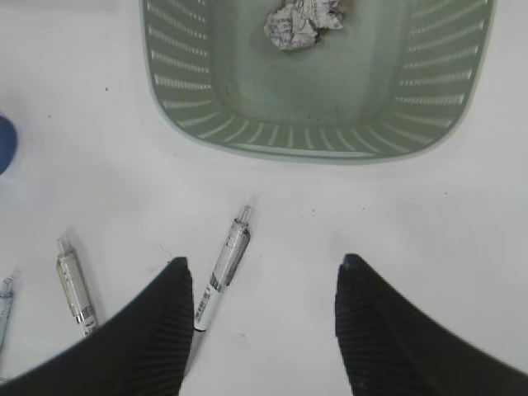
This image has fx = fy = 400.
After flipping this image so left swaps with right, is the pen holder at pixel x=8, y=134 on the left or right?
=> Right.
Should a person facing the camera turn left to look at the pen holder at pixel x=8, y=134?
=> No.
